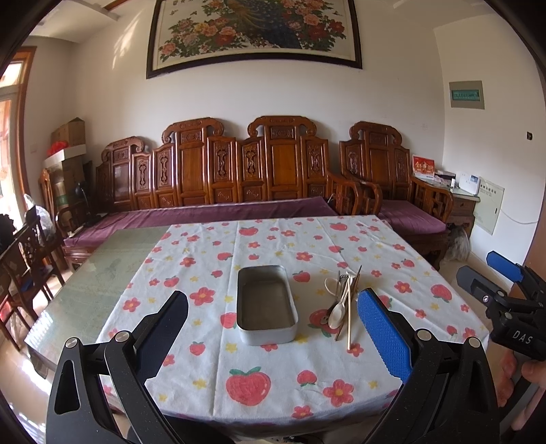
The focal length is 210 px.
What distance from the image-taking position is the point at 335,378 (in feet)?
1.002

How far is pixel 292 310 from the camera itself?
45.3cm

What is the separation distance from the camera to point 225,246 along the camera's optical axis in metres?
0.745

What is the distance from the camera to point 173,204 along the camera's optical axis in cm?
153.3

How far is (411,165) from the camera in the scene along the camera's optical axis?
5.044 ft

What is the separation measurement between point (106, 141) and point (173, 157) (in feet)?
2.701

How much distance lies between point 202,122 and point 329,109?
100.5 centimetres

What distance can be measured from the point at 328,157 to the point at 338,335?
55.32 inches

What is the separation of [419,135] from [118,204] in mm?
2852

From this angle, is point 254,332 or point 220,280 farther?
point 220,280

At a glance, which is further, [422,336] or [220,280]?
[220,280]

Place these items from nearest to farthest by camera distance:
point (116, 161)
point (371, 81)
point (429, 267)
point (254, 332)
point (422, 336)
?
point (422, 336)
point (254, 332)
point (429, 267)
point (371, 81)
point (116, 161)

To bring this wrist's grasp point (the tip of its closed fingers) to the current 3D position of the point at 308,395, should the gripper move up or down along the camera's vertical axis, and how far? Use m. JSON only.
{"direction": "down", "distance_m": 0.247}

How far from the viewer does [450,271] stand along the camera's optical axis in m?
1.211

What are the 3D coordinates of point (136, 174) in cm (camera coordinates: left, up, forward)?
(116.0, 49.7, 146.3)

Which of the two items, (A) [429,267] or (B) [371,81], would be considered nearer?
(A) [429,267]

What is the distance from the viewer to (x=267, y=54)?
119.4cm

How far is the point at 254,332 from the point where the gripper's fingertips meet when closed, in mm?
278

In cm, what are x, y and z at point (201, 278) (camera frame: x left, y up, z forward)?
(20.8, -13.6, 58.3)

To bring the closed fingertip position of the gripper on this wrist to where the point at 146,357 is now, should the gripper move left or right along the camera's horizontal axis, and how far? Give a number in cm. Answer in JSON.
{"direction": "left", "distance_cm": 5.1}

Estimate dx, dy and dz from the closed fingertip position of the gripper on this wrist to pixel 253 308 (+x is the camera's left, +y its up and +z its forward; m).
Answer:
(0.046, -0.148, 0.349)

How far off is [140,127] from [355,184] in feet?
5.674

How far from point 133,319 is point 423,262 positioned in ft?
3.027

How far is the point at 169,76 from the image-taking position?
120.8 centimetres

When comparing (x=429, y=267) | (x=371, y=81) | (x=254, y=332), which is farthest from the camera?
(x=371, y=81)

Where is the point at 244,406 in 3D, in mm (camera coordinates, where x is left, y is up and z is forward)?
(48, -293, 260)

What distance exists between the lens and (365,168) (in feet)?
5.022
